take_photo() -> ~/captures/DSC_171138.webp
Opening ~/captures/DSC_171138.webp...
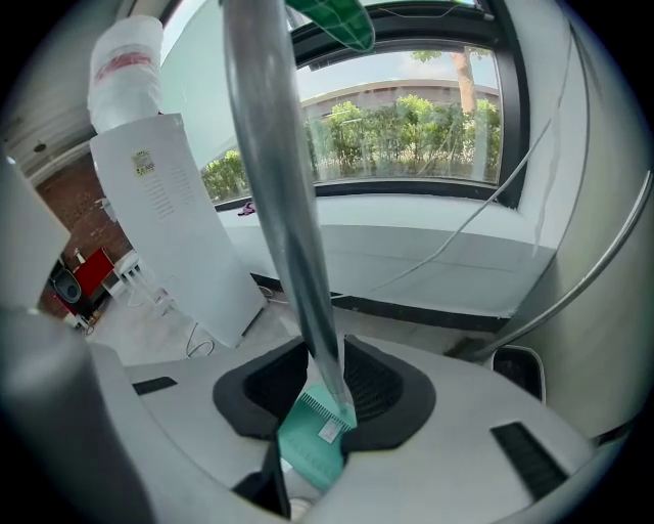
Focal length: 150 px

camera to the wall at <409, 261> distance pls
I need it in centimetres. approx. 38.4 cm
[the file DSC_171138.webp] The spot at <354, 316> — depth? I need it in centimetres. approx. 58.7 cm
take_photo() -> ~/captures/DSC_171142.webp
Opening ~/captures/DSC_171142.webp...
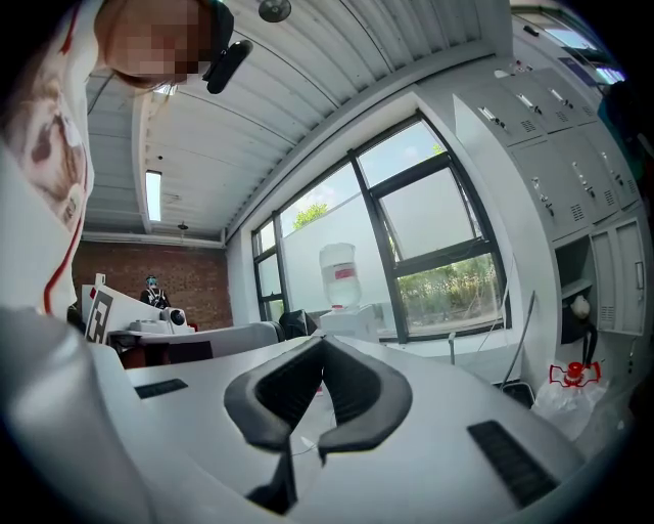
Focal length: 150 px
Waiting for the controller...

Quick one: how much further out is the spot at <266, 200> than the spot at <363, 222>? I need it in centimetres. approx. 73.5 cm
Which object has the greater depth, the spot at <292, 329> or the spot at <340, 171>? the spot at <340, 171>
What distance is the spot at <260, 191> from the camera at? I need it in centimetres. approx. 231.2 cm
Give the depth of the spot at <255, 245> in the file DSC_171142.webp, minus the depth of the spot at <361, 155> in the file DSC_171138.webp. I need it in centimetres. 250.8 cm
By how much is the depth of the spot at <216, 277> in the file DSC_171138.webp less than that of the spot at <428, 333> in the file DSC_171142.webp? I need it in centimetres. 67.4 cm
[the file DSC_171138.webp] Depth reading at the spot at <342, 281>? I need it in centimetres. approx. 53.4 cm
